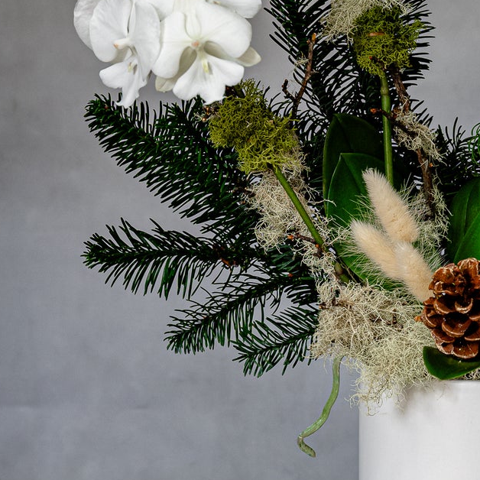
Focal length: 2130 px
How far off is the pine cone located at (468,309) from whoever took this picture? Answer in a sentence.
The pine cone located at (468,309) lies at roughly 3.7ft from the camera.
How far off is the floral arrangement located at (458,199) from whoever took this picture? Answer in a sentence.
The floral arrangement located at (458,199) lies at roughly 4.1ft from the camera.
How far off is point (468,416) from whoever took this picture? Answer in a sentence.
Point (468,416) lies at roughly 3.9ft from the camera.
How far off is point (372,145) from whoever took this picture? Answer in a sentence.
Point (372,145) lies at roughly 4.1ft from the camera.
